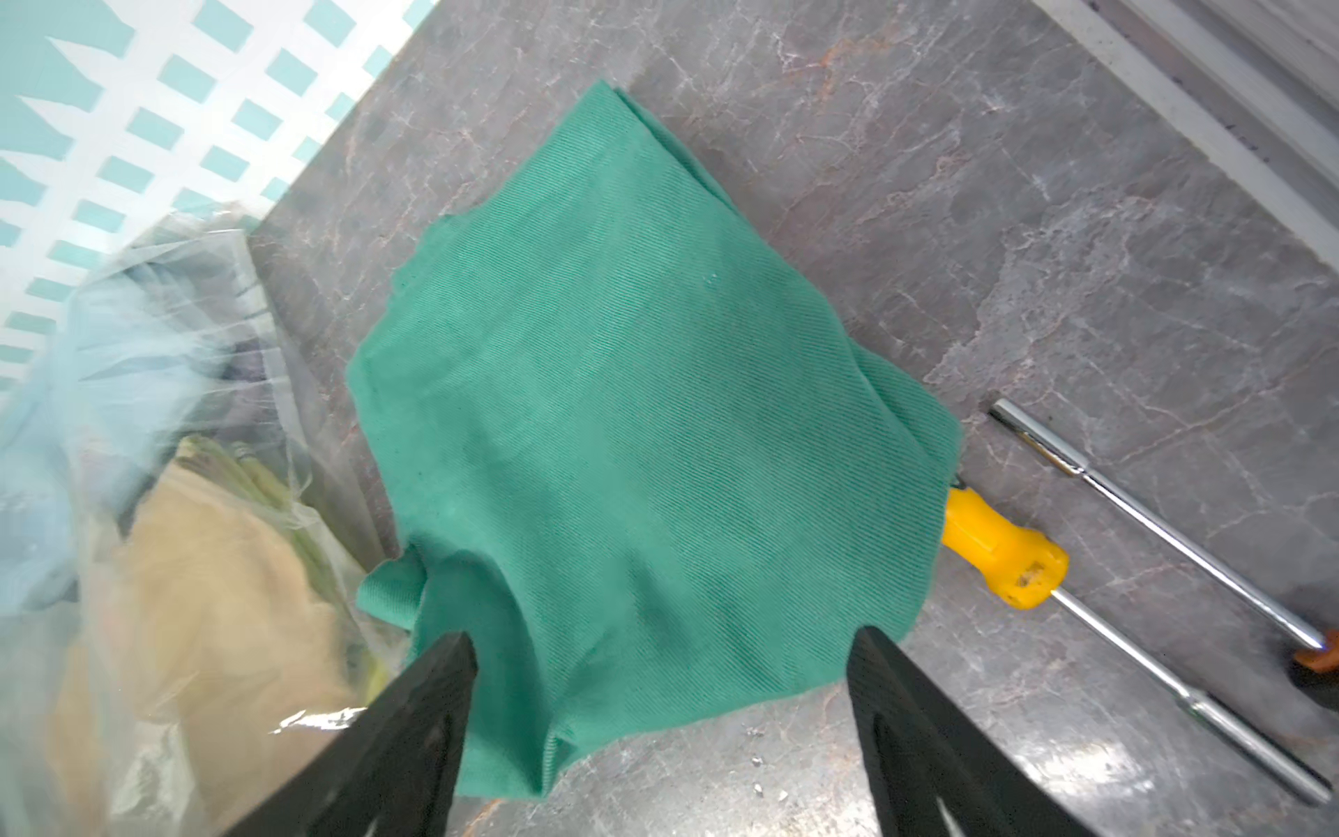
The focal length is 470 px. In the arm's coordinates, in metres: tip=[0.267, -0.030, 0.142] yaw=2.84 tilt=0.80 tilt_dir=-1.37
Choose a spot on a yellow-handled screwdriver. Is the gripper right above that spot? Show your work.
Yellow-handled screwdriver: pixel (1004, 554)
Where the gripper would land: (770, 602)
Gap right in the picture ≈ 0.077 m
Gap up in the picture ≈ 0.018 m
Picture right, in the arm's axes = (cos(yaw), sin(yaw)) = (cos(2.84), sin(2.84)) = (-0.955, 0.297)
Picture up, in the arm's axes = (-sin(yaw), cos(yaw)) = (-0.297, -0.955)
Move = gap right × picture right + gap up × picture up = 0.077 × (-0.955, 0.297) + 0.018 × (-0.297, -0.955) = (-0.079, 0.006) m
Target = tip + move = (0.267, -0.030) + (-0.079, 0.006) = (0.188, -0.024) m
Distance to move = √((-0.079)² + 0.006²) = 0.079 m
Lined up (within 0.02 m)? 0.079 ≥ 0.02, so no
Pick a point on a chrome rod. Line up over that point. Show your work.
Chrome rod: pixel (1158, 528)
Where the gripper would land: (770, 602)
Gap right in the picture ≈ 0.125 m
Gap up in the picture ≈ 0.026 m
Picture right, in the arm's axes = (cos(yaw), sin(yaw)) = (cos(2.84), sin(2.84)) = (-0.955, 0.297)
Picture up, in the arm's axes = (-sin(yaw), cos(yaw)) = (-0.297, -0.955)
Move = gap right × picture right + gap up × picture up = 0.125 × (-0.955, 0.297) + 0.026 × (-0.297, -0.955) = (-0.127, 0.012) m
Target = tip + move = (0.267, -0.030) + (-0.127, 0.012) = (0.140, -0.018) m
Distance to move = √((-0.127)² + 0.012²) = 0.128 m
Lined up before moving (within 0.02 m)? 0.128 ≥ 0.02, so no
